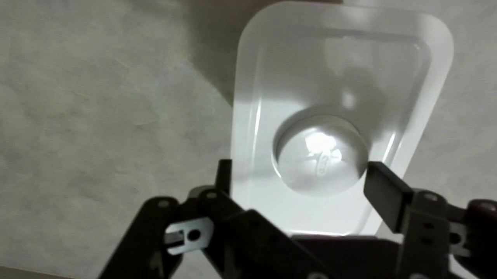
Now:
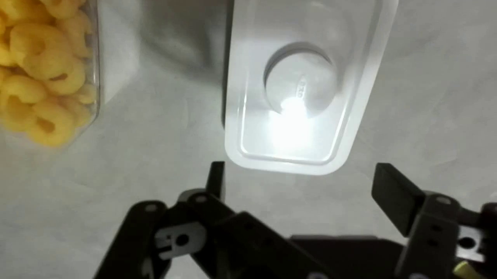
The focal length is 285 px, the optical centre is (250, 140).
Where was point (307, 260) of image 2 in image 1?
on the gripper
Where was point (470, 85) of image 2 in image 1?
out of view
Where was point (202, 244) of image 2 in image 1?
on the gripper
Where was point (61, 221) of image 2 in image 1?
hidden
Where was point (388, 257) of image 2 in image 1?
on the gripper
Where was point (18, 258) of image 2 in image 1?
hidden
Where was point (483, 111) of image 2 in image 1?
out of view
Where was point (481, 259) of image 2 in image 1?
on the gripper
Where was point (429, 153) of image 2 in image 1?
out of view
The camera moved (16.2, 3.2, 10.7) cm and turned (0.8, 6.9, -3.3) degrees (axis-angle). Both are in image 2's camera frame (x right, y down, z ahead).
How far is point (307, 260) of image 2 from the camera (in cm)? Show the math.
Same point in image 1: it moves with the camera, so can't triangulate
Depth ≈ 7.5 cm
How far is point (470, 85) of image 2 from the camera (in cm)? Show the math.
Same point in image 1: out of view, so can't triangulate
Depth ≈ 25.8 cm
